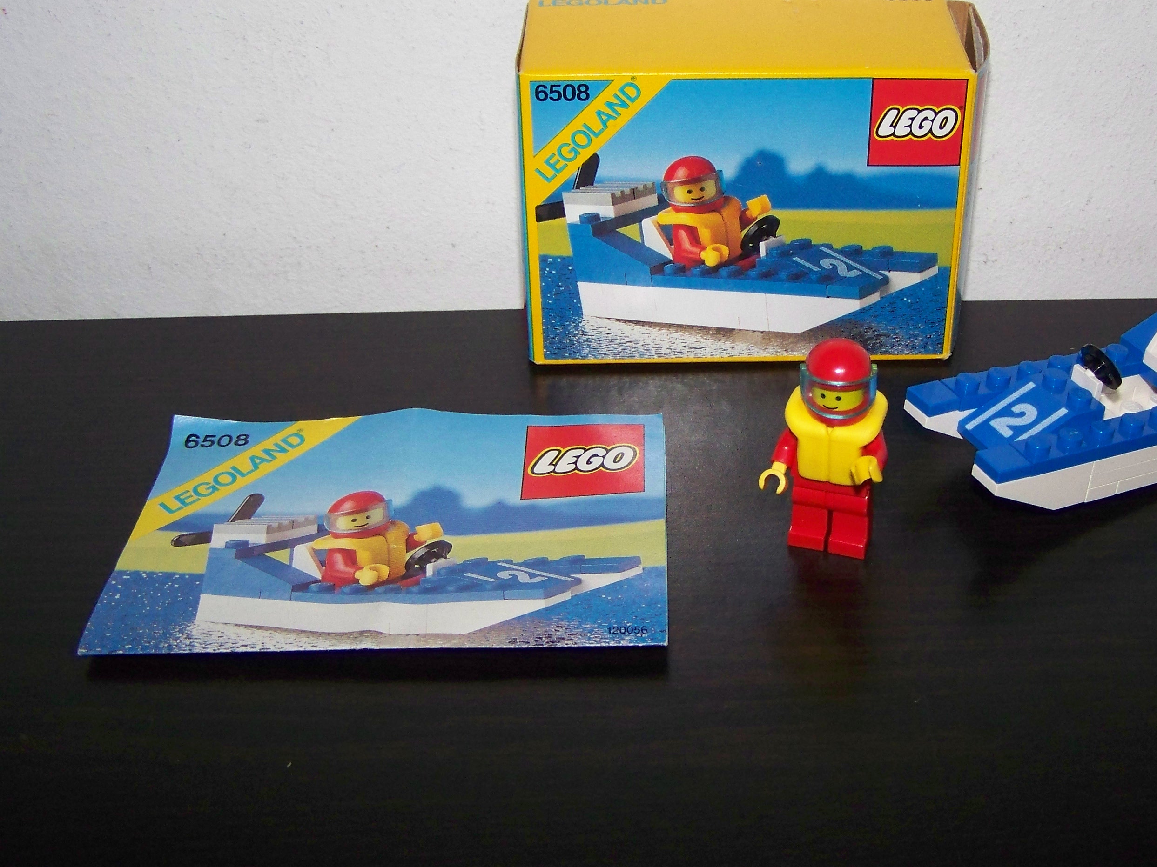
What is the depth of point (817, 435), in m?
0.29
